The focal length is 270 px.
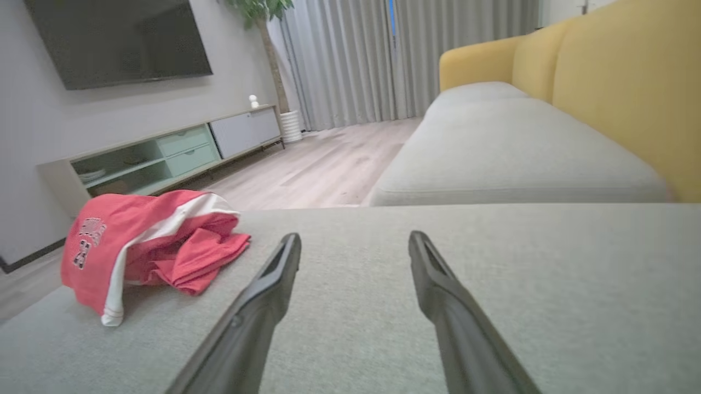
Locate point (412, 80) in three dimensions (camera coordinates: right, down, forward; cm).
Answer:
(73.4, -168.0, 323.7)

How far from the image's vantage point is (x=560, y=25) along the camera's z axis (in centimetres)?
120.3

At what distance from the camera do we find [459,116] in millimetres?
1024

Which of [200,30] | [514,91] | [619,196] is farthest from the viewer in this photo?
[200,30]

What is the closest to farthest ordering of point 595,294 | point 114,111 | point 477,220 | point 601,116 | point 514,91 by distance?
point 595,294, point 477,220, point 601,116, point 514,91, point 114,111

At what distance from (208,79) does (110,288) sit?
9.439 ft

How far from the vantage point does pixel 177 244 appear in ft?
1.15

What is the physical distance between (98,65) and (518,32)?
3.62 metres

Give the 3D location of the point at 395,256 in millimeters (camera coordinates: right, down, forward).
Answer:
(48, 41, 298)

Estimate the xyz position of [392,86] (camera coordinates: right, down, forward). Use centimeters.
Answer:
(52.0, -165.3, 334.7)

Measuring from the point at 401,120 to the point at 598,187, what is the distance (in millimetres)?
3124

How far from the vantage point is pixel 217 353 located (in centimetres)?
6.1

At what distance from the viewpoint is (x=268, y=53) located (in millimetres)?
2989

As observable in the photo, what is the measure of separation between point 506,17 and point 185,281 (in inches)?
142.69

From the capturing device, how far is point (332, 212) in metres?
0.46

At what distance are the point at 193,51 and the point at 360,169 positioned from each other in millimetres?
1868

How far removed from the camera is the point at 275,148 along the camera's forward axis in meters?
3.25

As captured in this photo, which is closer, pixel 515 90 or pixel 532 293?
pixel 532 293

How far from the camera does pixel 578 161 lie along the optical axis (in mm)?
505

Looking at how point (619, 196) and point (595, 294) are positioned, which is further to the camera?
point (619, 196)

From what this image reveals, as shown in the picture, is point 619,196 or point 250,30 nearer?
point 619,196

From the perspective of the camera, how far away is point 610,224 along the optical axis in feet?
0.96

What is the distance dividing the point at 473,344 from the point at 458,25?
11.984 ft
